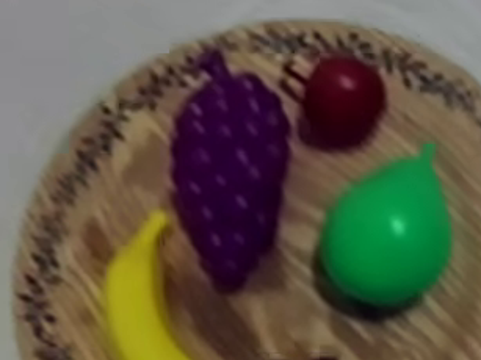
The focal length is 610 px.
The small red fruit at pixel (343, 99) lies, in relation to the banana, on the right side of it in the image.
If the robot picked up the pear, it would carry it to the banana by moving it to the left in the frame.
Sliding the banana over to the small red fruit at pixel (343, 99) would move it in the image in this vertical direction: up.
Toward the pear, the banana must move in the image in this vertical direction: up.
